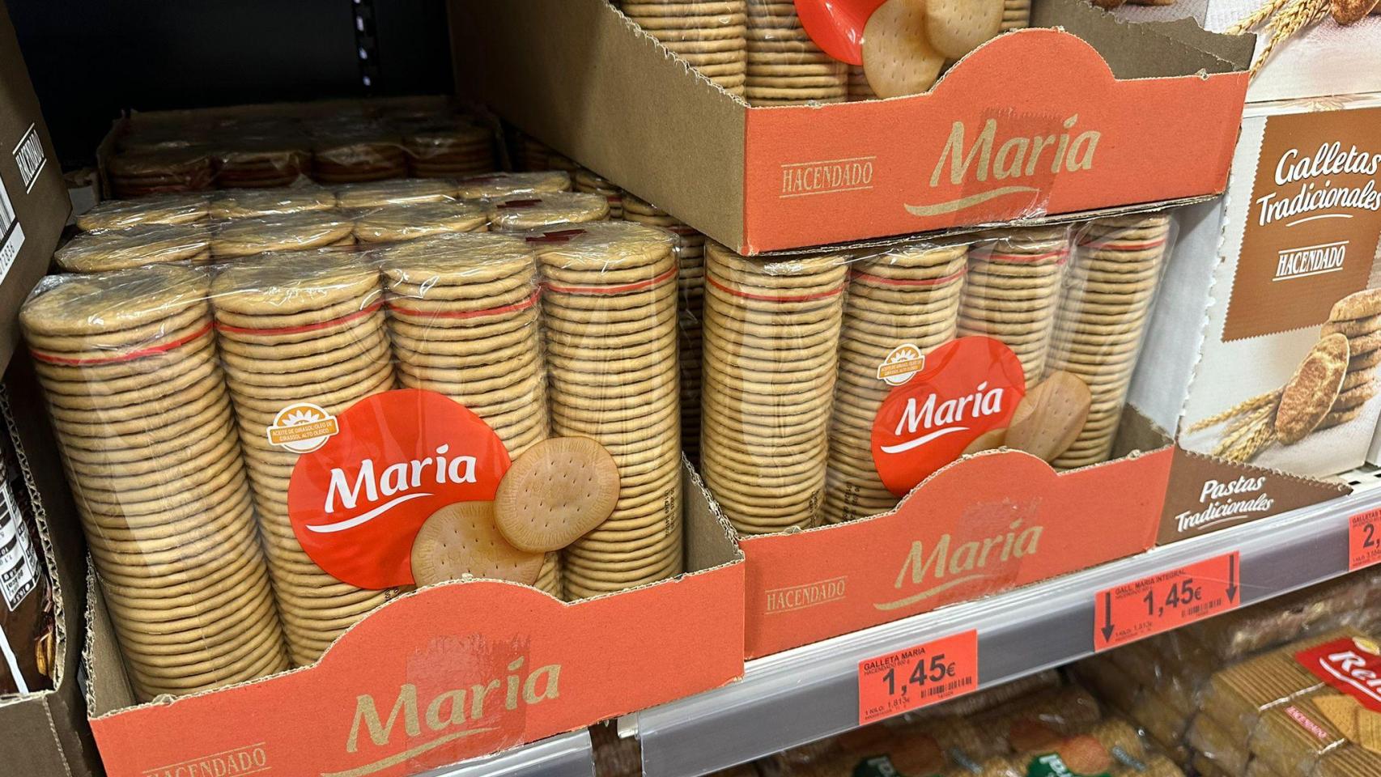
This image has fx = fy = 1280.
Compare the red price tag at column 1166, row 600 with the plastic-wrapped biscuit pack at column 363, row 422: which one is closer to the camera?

the plastic-wrapped biscuit pack

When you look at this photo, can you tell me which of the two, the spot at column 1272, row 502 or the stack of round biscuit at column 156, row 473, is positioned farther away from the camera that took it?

the spot at column 1272, row 502

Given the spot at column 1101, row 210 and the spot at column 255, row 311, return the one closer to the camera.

the spot at column 255, row 311

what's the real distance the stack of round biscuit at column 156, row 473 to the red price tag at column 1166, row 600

44.9 centimetres

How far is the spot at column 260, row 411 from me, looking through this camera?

45.1 centimetres

